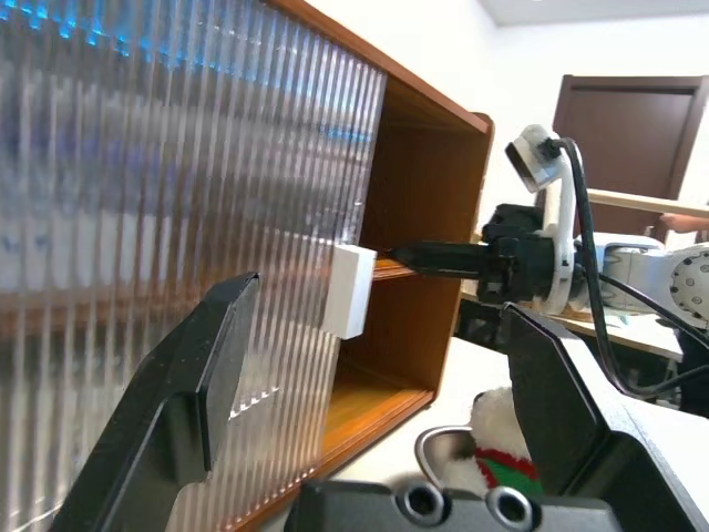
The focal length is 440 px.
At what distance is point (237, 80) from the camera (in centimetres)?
20.0

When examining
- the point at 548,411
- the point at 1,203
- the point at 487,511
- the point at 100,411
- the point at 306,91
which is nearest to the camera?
the point at 487,511

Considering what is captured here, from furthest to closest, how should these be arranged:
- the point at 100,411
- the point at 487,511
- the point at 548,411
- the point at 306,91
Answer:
the point at 306,91
the point at 100,411
the point at 548,411
the point at 487,511

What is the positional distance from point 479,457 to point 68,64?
347mm

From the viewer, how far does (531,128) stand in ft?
0.96

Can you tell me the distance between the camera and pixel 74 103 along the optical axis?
150 mm

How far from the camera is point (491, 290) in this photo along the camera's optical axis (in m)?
0.32

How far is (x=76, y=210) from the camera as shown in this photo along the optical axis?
0.16 meters

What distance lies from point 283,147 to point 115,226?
96 millimetres

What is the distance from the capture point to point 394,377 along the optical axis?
54.1 centimetres

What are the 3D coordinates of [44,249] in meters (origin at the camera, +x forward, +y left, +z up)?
(0.152, 0.109, 0.006)

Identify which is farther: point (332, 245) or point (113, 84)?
point (332, 245)

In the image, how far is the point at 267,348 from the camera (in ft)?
0.85

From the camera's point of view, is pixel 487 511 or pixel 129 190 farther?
pixel 129 190

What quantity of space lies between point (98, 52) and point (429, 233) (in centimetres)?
38.8

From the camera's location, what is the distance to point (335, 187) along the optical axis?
0.892ft

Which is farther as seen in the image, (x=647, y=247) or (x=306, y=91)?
(x=647, y=247)

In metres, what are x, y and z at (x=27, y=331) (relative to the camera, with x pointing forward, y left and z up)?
(0.153, 0.116, -0.023)

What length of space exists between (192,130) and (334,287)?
0.14 meters

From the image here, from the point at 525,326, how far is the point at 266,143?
0.17m

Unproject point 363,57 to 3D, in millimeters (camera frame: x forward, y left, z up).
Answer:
(265, -6, 128)

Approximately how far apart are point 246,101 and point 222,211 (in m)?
0.05

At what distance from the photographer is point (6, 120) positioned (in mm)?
136
